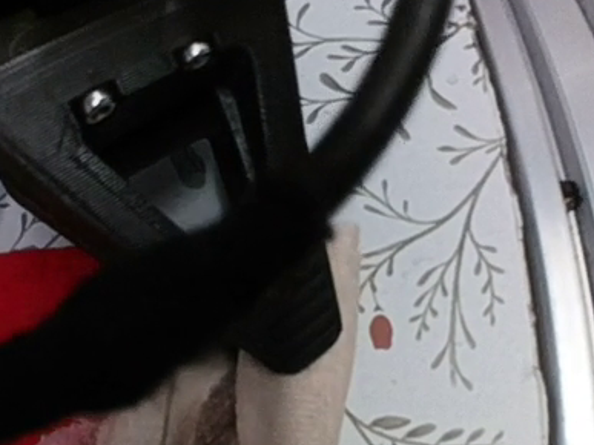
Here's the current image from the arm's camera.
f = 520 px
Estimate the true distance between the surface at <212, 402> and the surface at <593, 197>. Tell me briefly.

0.110 metres or so.

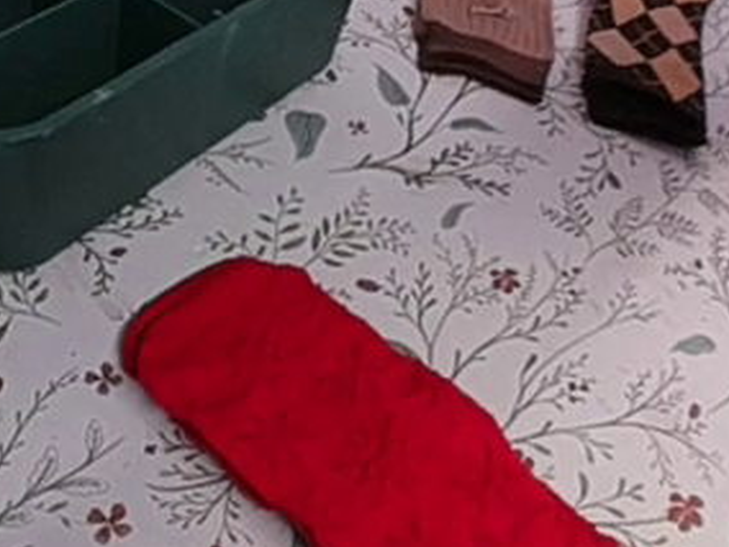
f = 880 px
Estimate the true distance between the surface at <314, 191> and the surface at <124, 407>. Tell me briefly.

0.133 metres or so.

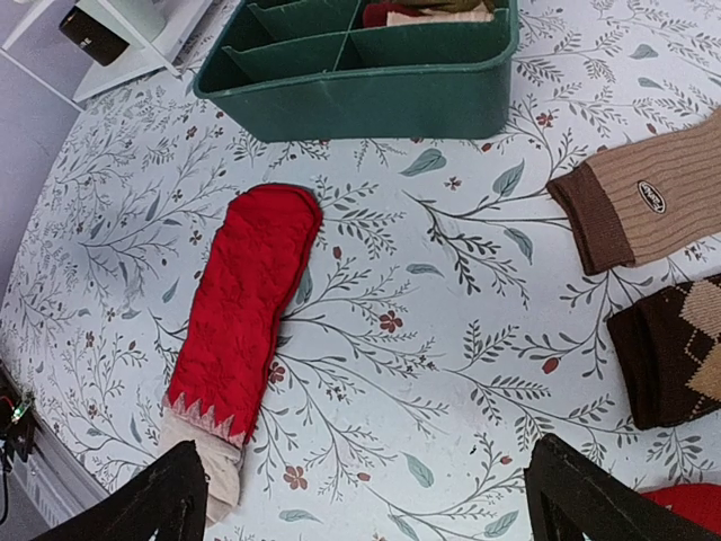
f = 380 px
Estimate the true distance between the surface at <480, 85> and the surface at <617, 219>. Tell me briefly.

0.117 metres or so.

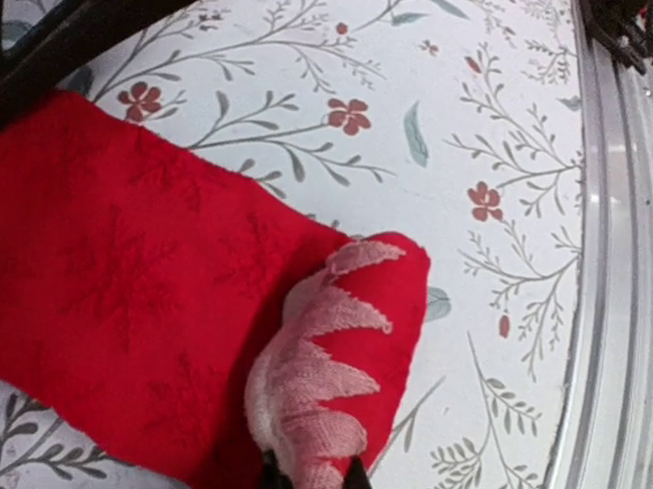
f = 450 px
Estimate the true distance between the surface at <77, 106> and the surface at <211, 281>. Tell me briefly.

0.062 metres or so.

